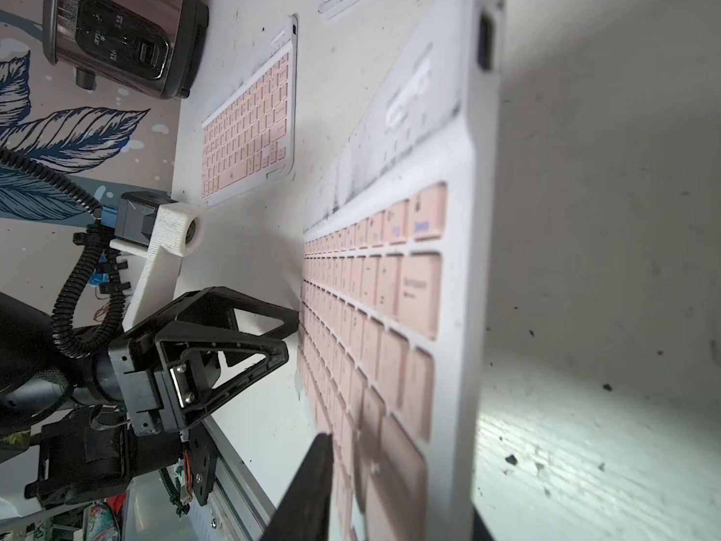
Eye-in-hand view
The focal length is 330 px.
Camera distance of the spot at (214, 457)? Roughly is fine. 408 mm
From the camera's point of view, is the spot at (205, 26) or the spot at (669, 246) farther away? The spot at (205, 26)
What depth does the camera see the spot at (68, 127) at? Roughly is fine. 574 mm
How distant is the spot at (557, 92) from the spot at (68, 127)? Roughly is fine. 741 mm
Work out how far the spot at (115, 537) is from the camera's viewpoint. Roughly is fine. 759 mm
I need the actual distance from the spot at (115, 537) to the spot at (214, 457), not the on-screen one. Roughly is fine. 608 mm
Need to know the nearer one: the spot at (691, 463) or the spot at (557, 92). The spot at (691, 463)
